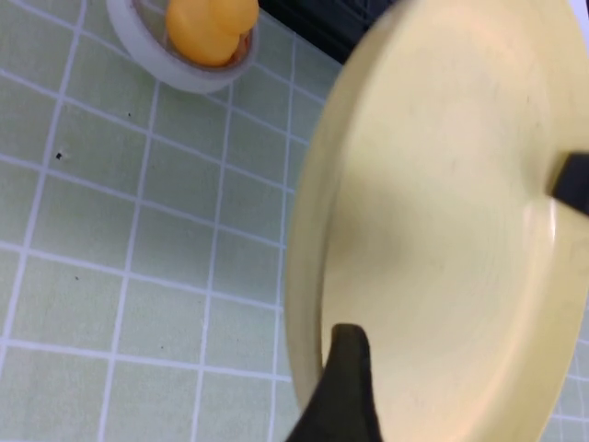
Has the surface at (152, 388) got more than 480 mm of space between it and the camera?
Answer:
No
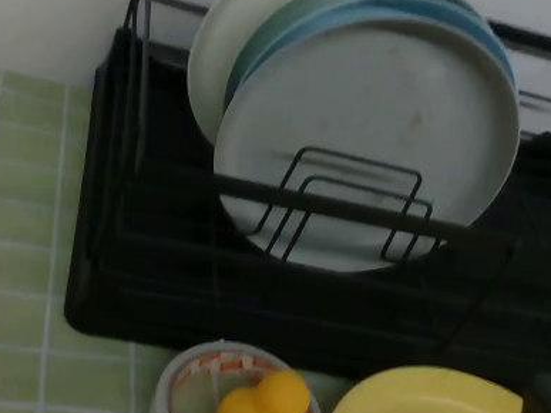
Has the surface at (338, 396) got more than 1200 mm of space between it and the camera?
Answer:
No
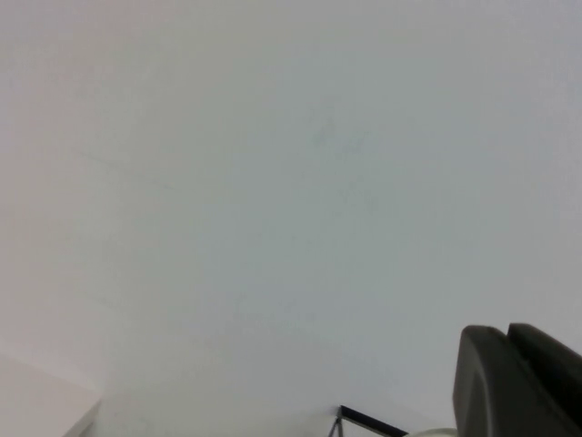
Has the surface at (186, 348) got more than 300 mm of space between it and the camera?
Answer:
Yes
